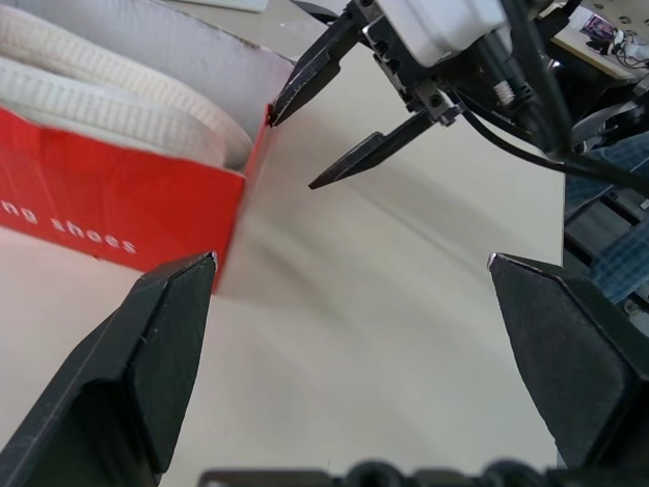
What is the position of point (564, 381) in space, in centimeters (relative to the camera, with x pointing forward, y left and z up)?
(7.4, -4.4, -2.5)

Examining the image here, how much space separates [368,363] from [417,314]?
5.7cm

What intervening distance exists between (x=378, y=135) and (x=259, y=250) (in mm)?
93

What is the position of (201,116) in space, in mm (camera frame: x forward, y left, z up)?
(206, 62, 64)

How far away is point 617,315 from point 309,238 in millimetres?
201

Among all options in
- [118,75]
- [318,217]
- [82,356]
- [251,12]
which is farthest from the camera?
[251,12]

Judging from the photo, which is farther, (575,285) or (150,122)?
(150,122)

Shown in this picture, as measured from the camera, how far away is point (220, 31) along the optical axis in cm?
23.9

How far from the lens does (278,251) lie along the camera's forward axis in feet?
0.79

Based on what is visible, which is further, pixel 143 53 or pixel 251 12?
pixel 251 12

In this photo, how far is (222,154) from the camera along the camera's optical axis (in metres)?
0.20

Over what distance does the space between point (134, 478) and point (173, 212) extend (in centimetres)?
11.0

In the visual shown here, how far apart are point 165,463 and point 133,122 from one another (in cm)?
13.7

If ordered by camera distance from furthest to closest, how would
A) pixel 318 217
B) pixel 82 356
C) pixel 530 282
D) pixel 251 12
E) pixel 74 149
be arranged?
pixel 251 12 → pixel 318 217 → pixel 74 149 → pixel 530 282 → pixel 82 356

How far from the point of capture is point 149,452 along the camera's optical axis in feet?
0.22

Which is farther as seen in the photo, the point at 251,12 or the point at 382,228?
the point at 251,12

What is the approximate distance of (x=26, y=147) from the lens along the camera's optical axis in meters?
0.14

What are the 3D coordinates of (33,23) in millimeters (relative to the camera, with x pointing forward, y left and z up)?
(195, 140, 107)

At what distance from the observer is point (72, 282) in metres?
0.18

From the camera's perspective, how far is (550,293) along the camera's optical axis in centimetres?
8.0

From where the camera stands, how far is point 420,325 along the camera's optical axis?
0.24m

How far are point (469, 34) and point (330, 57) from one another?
0.09 metres

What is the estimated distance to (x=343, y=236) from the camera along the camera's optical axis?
27.6cm
